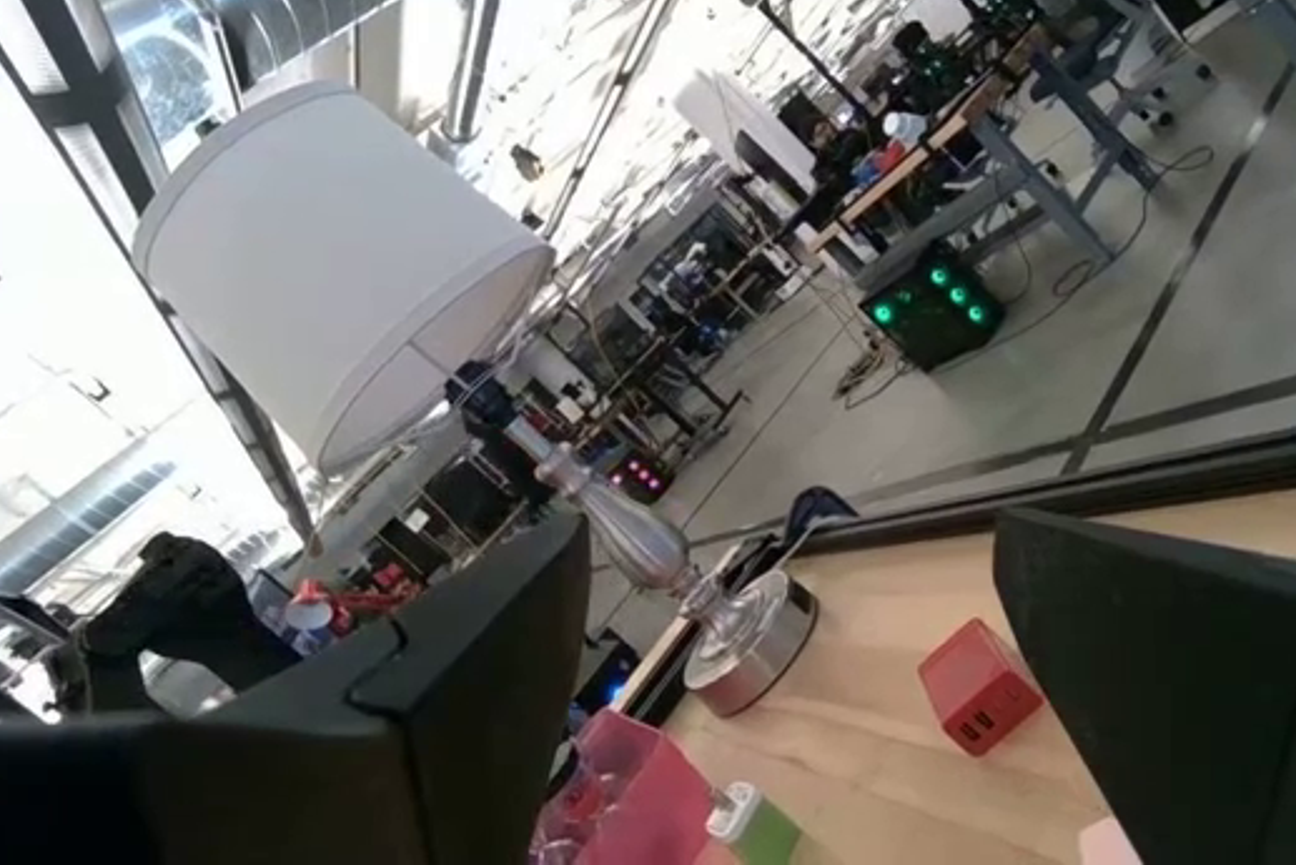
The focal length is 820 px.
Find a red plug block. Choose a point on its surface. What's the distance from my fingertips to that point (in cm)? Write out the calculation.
Where the fingertips would meet: at (808, 549), depth ≈ 10.9 cm
Red plug block: at (983, 693), depth ≈ 39.0 cm
Ahead = object depth − fingertip depth = 39.0 − 10.9 = 28.1 cm
Right of the fingertips ≈ 11.2 cm
Down from the fingertips ≈ 11.8 cm
Distance = √(ahead² + right² + down²) = √(28.1² + 11.2² + 11.8²) = 32.5 cm
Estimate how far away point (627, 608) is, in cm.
372.0
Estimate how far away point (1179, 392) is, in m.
2.117
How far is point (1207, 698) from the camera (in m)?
0.068
